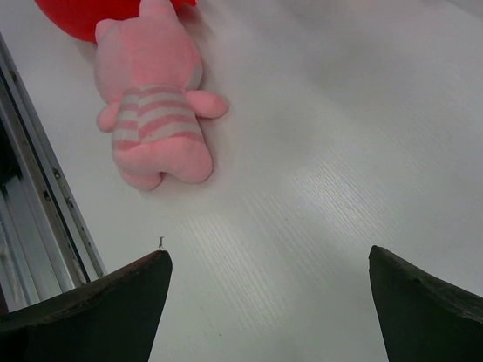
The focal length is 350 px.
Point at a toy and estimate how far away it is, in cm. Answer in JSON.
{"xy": [76, 17], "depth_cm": 39.8}
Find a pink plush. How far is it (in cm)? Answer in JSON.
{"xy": [148, 63], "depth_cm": 33.1}
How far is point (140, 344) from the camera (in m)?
0.12
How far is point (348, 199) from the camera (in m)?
0.31
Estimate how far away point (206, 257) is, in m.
0.34
